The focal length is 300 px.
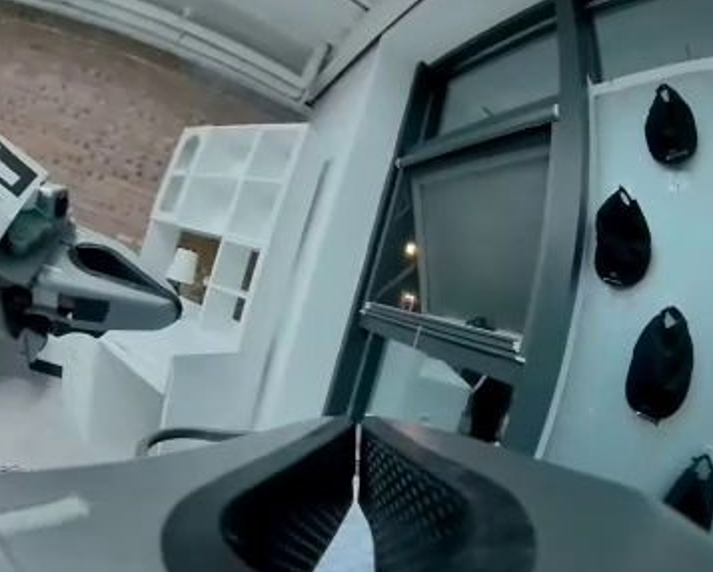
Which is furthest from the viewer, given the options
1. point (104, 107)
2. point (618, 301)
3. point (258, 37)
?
point (258, 37)

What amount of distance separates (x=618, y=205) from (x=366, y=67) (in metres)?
1.535

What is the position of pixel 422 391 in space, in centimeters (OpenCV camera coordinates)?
(29.0, 46.6, 130.3)

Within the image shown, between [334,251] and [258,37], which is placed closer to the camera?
[334,251]

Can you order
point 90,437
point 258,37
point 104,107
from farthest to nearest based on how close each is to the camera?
point 258,37 → point 104,107 → point 90,437

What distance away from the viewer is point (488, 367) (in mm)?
834

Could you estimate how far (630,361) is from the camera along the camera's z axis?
23.12 inches

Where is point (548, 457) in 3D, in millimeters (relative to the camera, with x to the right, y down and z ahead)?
(512, 465, 688)

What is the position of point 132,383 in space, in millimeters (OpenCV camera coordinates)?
(-1202, 537, 1401)

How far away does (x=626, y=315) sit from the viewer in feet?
2.027

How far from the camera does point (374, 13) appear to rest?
1418 millimetres

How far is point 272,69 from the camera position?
5.750ft

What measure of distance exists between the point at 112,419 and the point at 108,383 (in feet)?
0.743

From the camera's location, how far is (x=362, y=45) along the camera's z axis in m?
1.588

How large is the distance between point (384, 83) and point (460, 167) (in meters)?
0.663

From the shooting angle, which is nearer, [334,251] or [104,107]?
[334,251]

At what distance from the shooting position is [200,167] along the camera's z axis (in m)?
1.597

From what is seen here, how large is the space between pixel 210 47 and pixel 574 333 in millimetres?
2504

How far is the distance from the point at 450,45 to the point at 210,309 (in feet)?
6.235

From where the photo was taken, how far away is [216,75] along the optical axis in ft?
6.283

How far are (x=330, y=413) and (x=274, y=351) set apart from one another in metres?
0.410

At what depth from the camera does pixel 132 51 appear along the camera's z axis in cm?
156.4

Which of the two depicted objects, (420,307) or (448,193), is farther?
(420,307)
